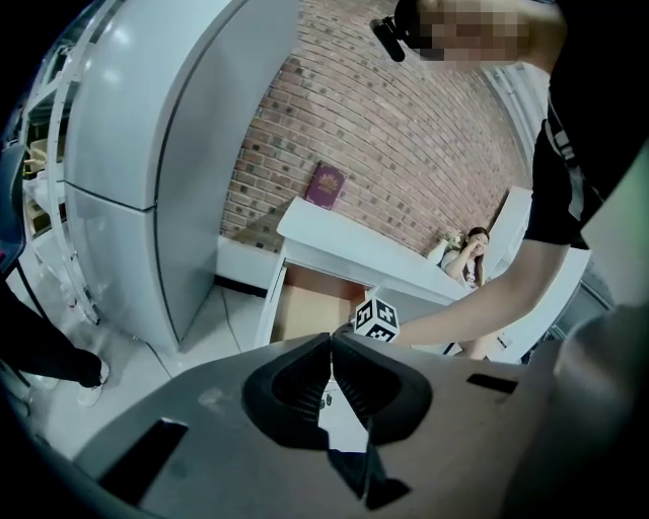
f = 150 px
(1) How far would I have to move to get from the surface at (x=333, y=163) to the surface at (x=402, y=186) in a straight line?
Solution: around 17.8 inches
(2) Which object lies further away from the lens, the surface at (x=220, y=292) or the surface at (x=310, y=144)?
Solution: the surface at (x=220, y=292)
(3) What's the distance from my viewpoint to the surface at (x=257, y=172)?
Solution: around 27.2 inches
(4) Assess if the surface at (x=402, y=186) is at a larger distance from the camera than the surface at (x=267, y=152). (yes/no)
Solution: yes
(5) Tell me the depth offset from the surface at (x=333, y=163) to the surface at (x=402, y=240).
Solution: around 12.2 inches
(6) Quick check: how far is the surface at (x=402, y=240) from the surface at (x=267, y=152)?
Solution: around 40.0 inches
